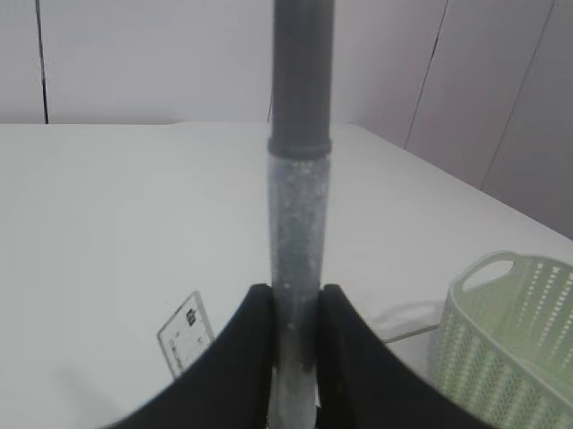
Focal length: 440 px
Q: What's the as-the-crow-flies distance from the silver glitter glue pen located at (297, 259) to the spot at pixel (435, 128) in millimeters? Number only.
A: 1034
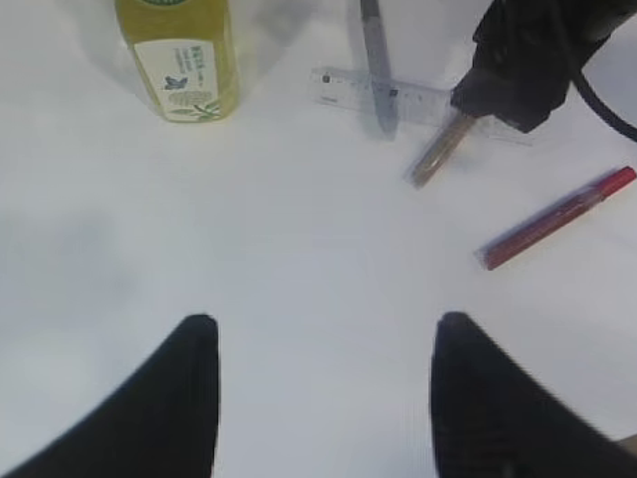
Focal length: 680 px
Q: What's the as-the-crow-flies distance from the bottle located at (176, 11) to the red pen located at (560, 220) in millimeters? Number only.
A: 295
